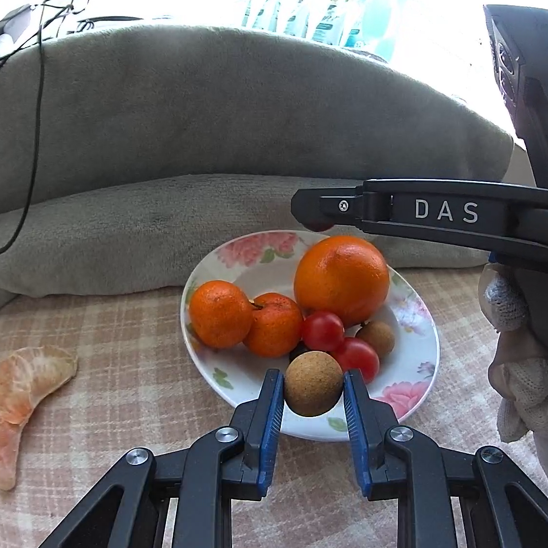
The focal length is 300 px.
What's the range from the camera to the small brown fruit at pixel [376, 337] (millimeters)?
195mm
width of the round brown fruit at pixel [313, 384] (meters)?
0.02m
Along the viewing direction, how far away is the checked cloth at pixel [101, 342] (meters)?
0.17m
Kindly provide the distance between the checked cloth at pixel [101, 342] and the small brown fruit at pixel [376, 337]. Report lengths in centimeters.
19cm
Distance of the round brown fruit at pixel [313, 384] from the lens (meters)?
0.11m
